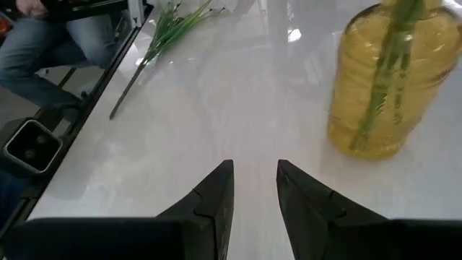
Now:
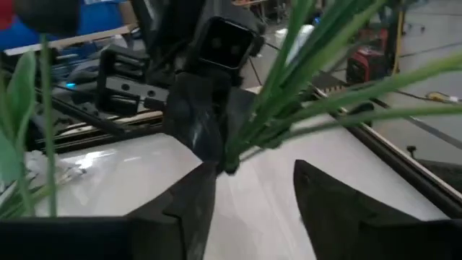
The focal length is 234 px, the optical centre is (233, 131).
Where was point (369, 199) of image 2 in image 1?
on the gripper
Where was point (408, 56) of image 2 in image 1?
out of view
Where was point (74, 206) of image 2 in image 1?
[231, 37]
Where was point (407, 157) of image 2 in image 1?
out of view
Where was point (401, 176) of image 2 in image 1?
out of view
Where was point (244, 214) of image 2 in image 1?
out of view
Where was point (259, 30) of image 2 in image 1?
out of view
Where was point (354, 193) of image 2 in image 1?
on the gripper
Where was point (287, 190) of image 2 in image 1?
out of view
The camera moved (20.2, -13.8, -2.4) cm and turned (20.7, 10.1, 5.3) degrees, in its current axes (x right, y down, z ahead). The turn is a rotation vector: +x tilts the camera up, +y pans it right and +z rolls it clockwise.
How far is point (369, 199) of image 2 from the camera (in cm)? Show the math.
Same point in image 1: it moves with the camera, so can't triangulate
Depth by eye ≈ 6.8 cm
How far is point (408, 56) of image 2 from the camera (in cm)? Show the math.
Same point in image 1: out of view, so can't triangulate
Depth by eye ≈ 293.3 cm
